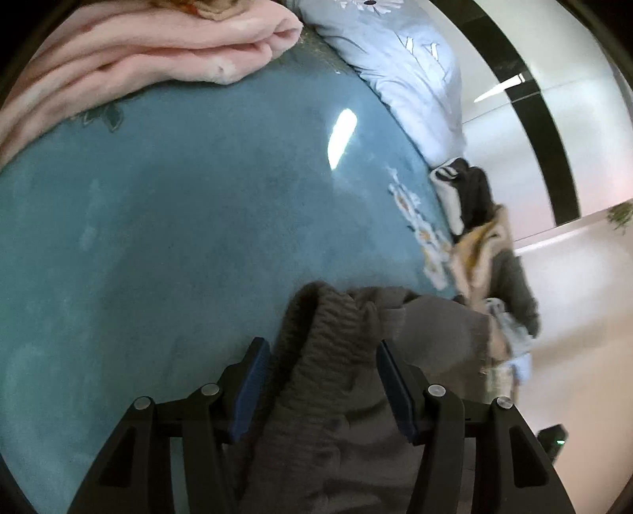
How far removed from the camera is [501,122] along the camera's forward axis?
1.048 metres

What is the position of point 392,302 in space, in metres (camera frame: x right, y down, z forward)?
(0.050, 0.017, 0.165)

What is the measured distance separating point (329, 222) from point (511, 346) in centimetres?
47.8

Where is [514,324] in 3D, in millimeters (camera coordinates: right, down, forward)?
(420, 100, 397)

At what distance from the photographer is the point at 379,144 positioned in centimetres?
31.9

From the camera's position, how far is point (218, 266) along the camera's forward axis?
0.384 feet

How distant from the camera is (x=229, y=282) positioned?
11.9cm

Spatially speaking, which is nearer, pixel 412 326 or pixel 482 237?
pixel 412 326

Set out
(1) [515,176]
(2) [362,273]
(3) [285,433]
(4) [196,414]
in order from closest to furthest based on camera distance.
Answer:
(4) [196,414], (3) [285,433], (2) [362,273], (1) [515,176]

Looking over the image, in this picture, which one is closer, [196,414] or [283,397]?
[196,414]

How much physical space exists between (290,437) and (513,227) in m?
2.212

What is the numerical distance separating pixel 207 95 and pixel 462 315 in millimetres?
292

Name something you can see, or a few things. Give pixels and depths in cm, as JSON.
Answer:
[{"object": "blue bedspread", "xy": [178, 237], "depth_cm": 10.4}, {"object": "dark trousers", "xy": [348, 348], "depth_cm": 12.6}]

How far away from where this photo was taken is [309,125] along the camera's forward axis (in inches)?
8.18

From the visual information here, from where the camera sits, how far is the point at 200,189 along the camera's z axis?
0.118 metres

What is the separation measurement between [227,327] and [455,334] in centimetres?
18.0

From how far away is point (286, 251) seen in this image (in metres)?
0.151

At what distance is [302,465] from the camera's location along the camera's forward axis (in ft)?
0.297
